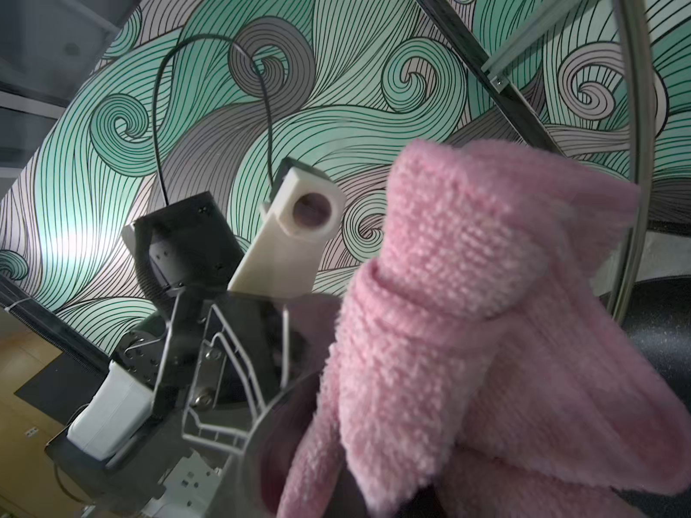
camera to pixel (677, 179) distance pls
Pixel (677, 179) sits about 15.3 inches away.

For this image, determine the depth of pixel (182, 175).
Estimated at 26.9 inches.

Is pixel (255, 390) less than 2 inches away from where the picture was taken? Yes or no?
No

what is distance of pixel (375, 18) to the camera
Roughly 23.1 inches from the viewpoint.

